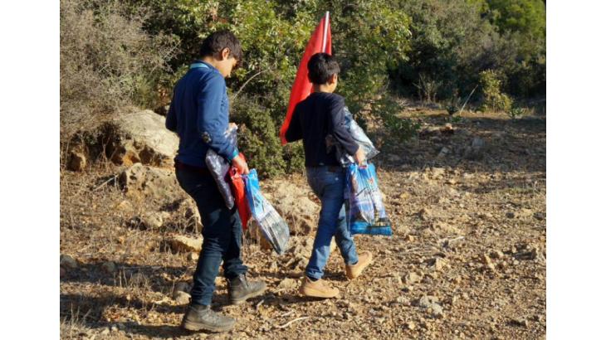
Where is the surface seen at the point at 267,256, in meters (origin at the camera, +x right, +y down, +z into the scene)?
(-0.28, 0.70, 5.01)

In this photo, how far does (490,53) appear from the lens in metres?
18.0

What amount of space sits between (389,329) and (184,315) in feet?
3.98

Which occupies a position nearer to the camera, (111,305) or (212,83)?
(212,83)

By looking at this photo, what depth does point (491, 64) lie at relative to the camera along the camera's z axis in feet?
58.9

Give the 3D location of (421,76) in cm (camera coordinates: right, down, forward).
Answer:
(312, -246, 1642)

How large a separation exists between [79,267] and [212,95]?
7.26 ft

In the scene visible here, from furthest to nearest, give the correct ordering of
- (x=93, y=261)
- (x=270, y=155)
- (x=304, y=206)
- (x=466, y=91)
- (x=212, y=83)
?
(x=466, y=91) > (x=270, y=155) > (x=304, y=206) > (x=93, y=261) > (x=212, y=83)

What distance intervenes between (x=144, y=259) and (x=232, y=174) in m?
1.79

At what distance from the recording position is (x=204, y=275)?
353 centimetres

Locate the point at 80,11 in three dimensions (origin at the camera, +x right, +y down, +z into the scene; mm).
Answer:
(-2614, -1871, 7332)

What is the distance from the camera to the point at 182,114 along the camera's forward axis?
355 cm

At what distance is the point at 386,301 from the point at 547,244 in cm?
108

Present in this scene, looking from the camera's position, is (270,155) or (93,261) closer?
(93,261)

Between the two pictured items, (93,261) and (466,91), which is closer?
(93,261)

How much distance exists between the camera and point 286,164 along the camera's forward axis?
25.8ft

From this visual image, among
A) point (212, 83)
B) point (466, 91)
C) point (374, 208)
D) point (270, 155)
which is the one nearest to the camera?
point (212, 83)

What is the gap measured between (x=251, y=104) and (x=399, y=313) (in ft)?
14.4

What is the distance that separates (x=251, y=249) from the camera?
5.12 meters

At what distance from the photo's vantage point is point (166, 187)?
21.9 feet

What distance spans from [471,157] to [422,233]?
376 cm

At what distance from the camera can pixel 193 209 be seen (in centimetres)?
579

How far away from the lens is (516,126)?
11.5 metres
